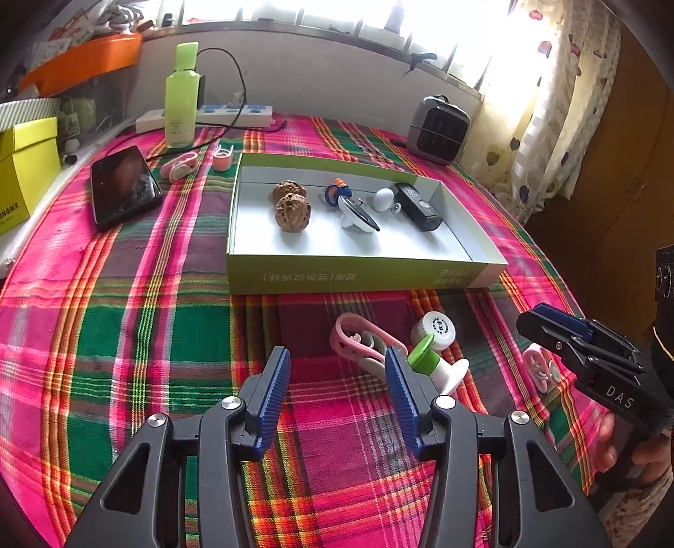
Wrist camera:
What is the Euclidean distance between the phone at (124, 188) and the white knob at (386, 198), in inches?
approx 10.7 inches
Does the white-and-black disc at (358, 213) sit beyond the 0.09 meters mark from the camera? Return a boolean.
True
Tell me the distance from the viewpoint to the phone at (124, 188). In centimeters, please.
I'd estimate 18.3 centimeters.
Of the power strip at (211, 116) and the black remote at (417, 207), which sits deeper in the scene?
The power strip is the more distant one.
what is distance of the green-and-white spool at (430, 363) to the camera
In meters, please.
It's about 0.136 meters away.
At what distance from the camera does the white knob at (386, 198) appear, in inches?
9.8 inches, roughly.
